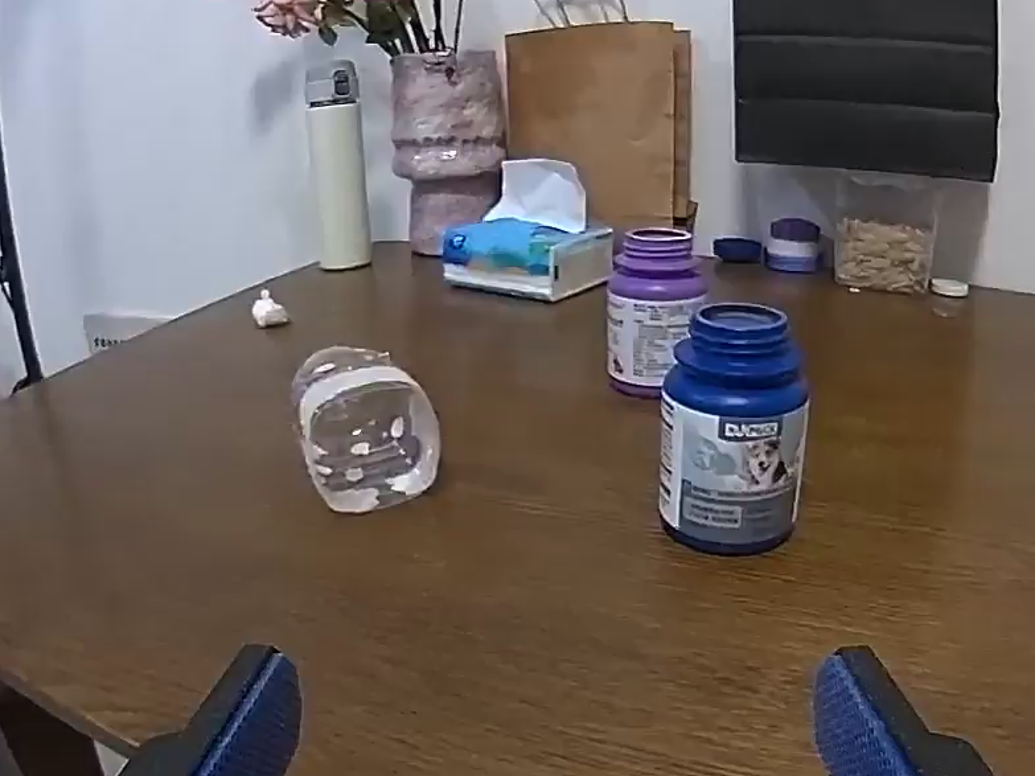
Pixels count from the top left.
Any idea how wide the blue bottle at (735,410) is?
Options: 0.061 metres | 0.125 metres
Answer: 0.061 metres
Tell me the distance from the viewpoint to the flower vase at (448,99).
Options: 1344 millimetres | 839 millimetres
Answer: 839 millimetres
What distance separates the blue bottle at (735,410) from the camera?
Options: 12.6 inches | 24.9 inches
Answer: 12.6 inches
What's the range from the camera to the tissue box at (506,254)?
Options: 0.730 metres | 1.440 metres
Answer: 0.730 metres
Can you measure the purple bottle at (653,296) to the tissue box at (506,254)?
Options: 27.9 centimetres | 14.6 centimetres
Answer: 27.9 centimetres
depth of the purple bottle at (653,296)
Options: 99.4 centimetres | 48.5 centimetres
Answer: 48.5 centimetres
